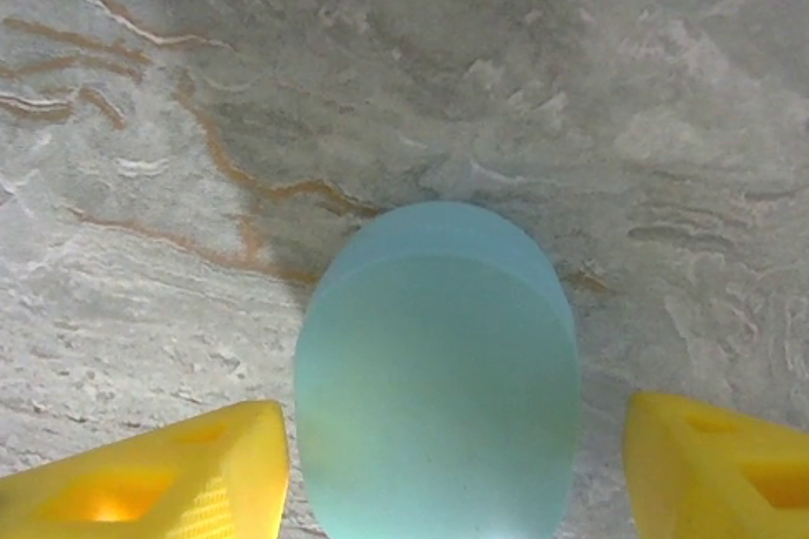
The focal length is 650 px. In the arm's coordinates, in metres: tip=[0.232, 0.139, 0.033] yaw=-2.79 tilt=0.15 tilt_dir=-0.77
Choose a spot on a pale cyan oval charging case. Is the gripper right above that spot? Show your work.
Pale cyan oval charging case: at (436, 390)
Going straight down, the gripper lands at: (455, 428)
Gap right in the image: about -0.002 m
Gap up in the image: about 0.013 m
Image right, in the arm's axes = (cos(yaw), sin(yaw)) = (cos(-2.79), sin(-2.79)) = (-0.939, -0.344)
Image up, in the arm's axes = (-sin(yaw), cos(yaw)) = (0.344, -0.939)
Move = gap right * image right + gap up * image up = -0.002 * (-0.939, -0.344) + 0.013 * (0.344, -0.939) = (0.006, -0.012) m
Target = tip + move = (0.232, 0.139) + (0.006, -0.012) = (0.238, 0.127) m
Length of the move = sqrt(0.006^2 + (-0.012)^2) = 0.013 m
Lined up (within 0.02 m)? 0.013 < 0.02, so yes
